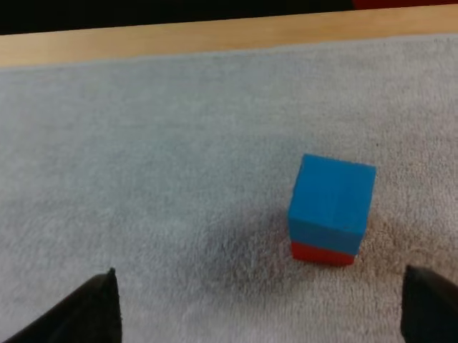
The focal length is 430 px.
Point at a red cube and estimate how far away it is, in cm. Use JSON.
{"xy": [322, 254], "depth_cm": 27.0}
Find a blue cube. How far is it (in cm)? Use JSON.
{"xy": [332, 196], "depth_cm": 23.0}
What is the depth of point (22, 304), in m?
0.312
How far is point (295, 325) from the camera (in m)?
0.278
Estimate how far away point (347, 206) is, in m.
0.227
